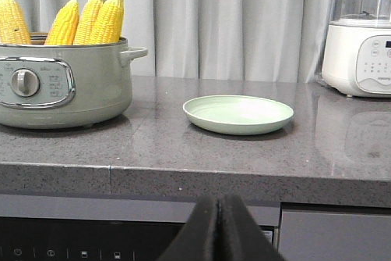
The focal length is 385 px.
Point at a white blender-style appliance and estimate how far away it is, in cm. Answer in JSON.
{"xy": [375, 25], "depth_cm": 87.5}
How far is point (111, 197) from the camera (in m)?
0.517
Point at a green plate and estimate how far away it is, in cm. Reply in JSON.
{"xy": [238, 113], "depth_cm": 73.0}
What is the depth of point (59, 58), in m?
0.557
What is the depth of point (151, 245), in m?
0.547
